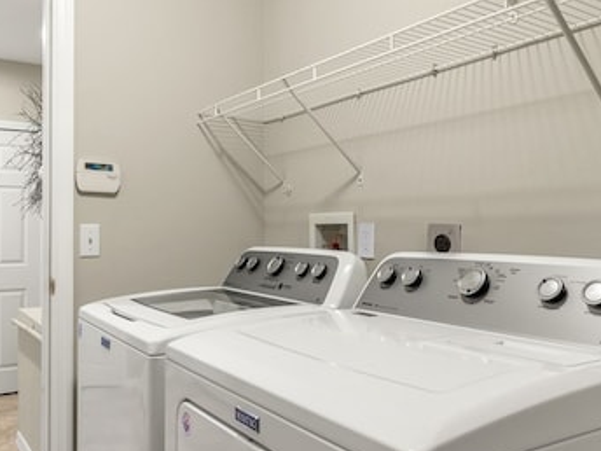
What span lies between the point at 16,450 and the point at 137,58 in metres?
2.26

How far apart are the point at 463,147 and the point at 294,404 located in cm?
106

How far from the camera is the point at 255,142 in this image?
2.46 m

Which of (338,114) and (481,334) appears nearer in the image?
(481,334)

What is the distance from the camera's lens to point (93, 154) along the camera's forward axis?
6.68 feet

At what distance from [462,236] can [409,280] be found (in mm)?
311

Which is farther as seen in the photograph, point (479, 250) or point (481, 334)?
point (479, 250)

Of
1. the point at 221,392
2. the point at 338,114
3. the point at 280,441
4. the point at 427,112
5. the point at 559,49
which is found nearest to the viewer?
the point at 280,441

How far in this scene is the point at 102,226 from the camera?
2.06 metres

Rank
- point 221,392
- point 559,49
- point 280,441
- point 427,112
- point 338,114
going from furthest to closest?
point 338,114, point 427,112, point 559,49, point 221,392, point 280,441

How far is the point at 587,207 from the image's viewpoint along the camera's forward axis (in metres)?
1.33

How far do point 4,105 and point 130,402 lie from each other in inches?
141

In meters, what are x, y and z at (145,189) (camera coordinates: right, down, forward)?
(-0.60, -0.14, 2.16)

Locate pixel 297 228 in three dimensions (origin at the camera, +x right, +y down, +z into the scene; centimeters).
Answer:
(-1, 1, 226)

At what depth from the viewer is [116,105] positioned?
2096mm

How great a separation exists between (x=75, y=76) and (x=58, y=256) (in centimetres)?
65

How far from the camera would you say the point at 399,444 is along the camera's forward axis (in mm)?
646

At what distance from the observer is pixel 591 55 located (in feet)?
4.39

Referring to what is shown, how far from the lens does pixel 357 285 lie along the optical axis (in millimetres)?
1598

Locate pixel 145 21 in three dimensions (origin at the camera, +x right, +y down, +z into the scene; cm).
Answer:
(-60, -79, 218)

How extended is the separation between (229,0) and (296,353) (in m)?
1.85

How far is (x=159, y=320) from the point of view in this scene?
1.40 meters

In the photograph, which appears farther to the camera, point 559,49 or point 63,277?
point 63,277
